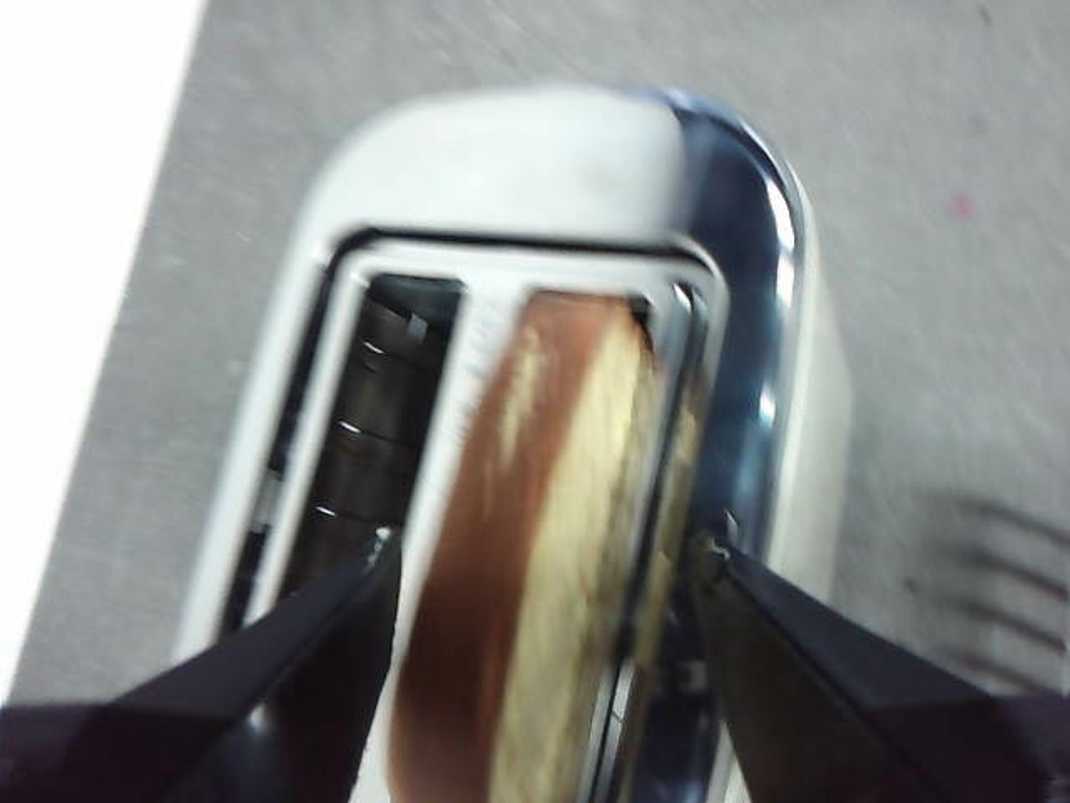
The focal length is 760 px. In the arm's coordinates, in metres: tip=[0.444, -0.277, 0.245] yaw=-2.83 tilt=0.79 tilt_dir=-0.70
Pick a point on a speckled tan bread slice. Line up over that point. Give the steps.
Speckled tan bread slice: at (535, 554)
Where the gripper would land: (638, 571)
Error right in the image ~ -0.021 m
Error up in the image ~ 0.005 m
Image right, in the arm's axes = (cos(yaw), sin(yaw)) = (cos(-2.83), sin(-2.83)) = (-0.952, -0.307)
Image up, in the arm's axes = (-sin(yaw), cos(yaw)) = (0.307, -0.952)
Move = error right * image right + error up * image up = -0.021 * (-0.952, -0.307) + 0.005 * (0.307, -0.952) = (0.022, 0.002) m
New position = tip + move = (0.444, -0.277) + (0.022, 0.002) = (0.466, -0.275) m
Length of the move = sqrt(0.022**2 + 0.002**2) = 0.022 m
Lined up before moving (within 0.02 m)? 0.022 >= 0.02, so no
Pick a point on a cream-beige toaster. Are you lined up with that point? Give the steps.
Cream-beige toaster: at (504, 168)
Where the gripper would land: (638, 571)
Error right in the image ~ -0.032 m
Error up in the image ~ 0.110 m
Image right, in the arm's axes = (cos(yaw), sin(yaw)) = (cos(-2.83), sin(-2.83)) = (-0.952, -0.307)
Image up, in the arm's axes = (-sin(yaw), cos(yaw)) = (0.307, -0.952)
Move = error right * image right + error up * image up = -0.032 * (-0.952, -0.307) + 0.110 * (0.307, -0.952) = (0.064, -0.095) m
New position = tip + move = (0.444, -0.277) + (0.064, -0.095) = (0.508, -0.372) m
Length of the move = sqrt(0.064**2 + (-0.095)**2) = 0.115 m
Lined up (within 0.02 m)? 0.115 >= 0.02, so no
